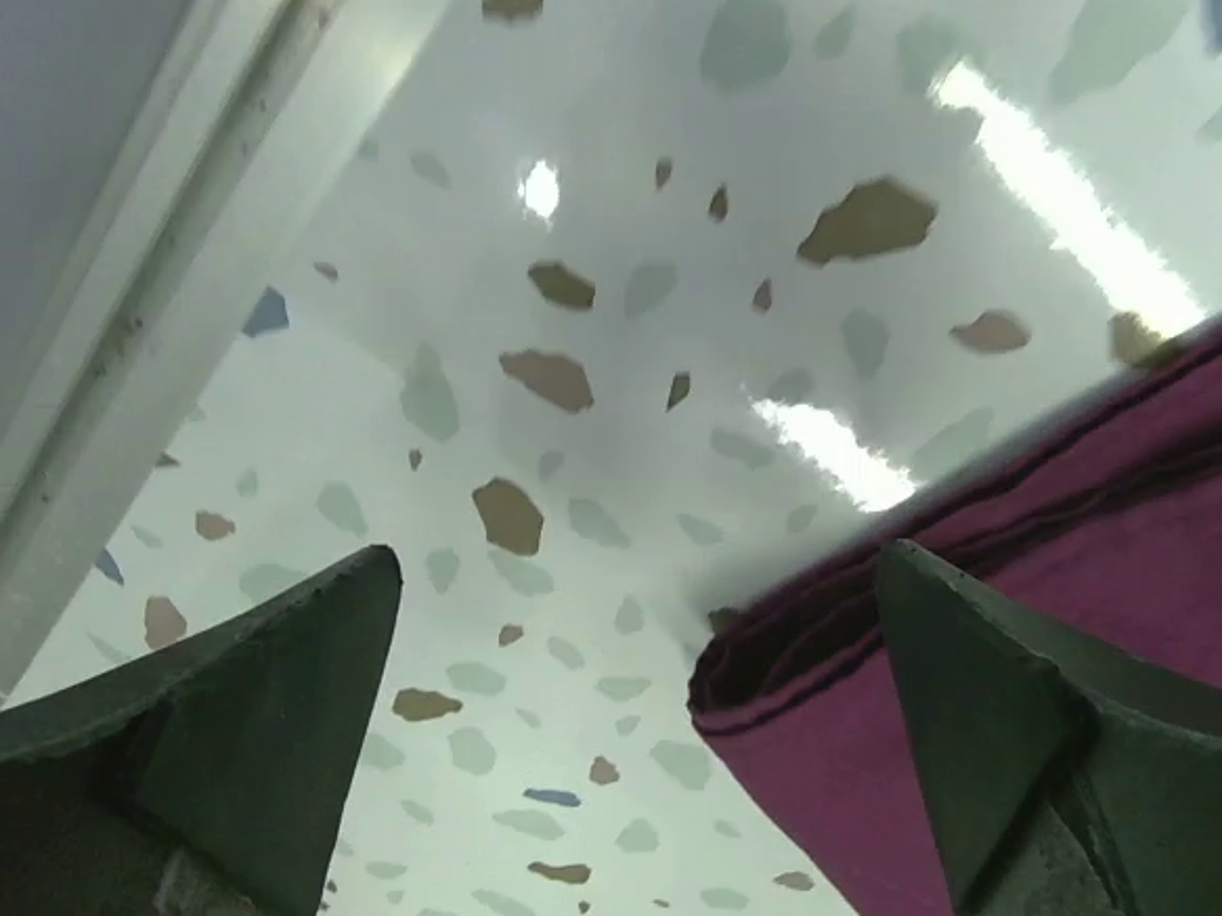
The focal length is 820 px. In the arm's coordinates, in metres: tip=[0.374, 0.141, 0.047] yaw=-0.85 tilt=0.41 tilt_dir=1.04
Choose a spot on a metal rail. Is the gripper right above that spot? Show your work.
Metal rail: pixel (189, 267)
Going straight down, the gripper lands at: (665, 465)
Error right in the image ≈ -0.104 m
Error up in the image ≈ 0.039 m
Image right, in the arm's axes = (cos(yaw), sin(yaw)) = (cos(-0.85), sin(-0.85)) = (0.660, -0.751)
Image up, in the arm's axes = (-sin(yaw), cos(yaw)) = (0.751, 0.660)
Move = error right × image right + error up × image up = -0.104 × (0.660, -0.751) + 0.039 × (0.751, 0.660) = (-0.039, 0.104) m
Goal = tip + move = (0.374, 0.141) + (-0.039, 0.104) = (0.335, 0.245) m
Distance to move = √((-0.039)² + 0.104²) = 0.111 m
Lined up (within 0.02 m)? 0.111 ≥ 0.02, so no
